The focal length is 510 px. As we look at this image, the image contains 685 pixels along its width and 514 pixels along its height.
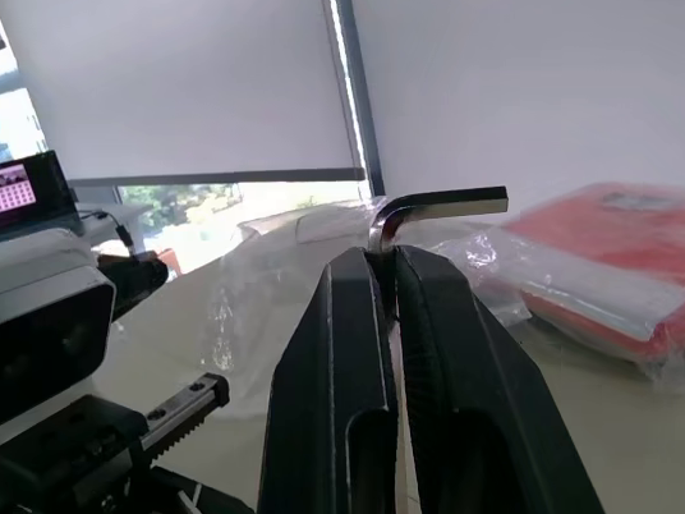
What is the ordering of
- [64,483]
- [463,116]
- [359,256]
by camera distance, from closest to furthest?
[359,256] < [64,483] < [463,116]

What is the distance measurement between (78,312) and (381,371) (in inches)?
4.45

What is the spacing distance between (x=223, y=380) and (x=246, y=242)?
406 millimetres

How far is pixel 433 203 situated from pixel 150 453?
0.436 ft

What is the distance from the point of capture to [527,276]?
0.38 metres

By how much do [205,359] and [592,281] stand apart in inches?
12.47

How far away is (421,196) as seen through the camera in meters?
0.10

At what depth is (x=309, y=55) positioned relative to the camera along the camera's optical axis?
35.36 inches

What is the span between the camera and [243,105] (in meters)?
1.04

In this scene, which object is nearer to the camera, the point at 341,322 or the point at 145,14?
the point at 341,322

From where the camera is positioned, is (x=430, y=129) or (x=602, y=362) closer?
(x=602, y=362)

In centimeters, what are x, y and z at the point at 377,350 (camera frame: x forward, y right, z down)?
(6.9, 0.5, 1.3)

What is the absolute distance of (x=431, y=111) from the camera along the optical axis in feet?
2.75

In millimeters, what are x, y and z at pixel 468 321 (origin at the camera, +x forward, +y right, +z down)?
(72, 18, 9)

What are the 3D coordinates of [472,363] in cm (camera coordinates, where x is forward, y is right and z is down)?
(6.6, 1.6, 1.4)

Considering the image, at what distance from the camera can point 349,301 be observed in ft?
0.26

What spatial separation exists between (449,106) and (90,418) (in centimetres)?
76.3

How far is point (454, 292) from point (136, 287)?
0.477 feet

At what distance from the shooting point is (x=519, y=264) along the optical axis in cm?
39.9

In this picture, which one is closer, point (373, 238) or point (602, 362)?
point (373, 238)

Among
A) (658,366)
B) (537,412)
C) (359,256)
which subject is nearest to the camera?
(537,412)

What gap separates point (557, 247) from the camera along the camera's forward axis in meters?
0.42

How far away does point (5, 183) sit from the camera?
115.8 cm
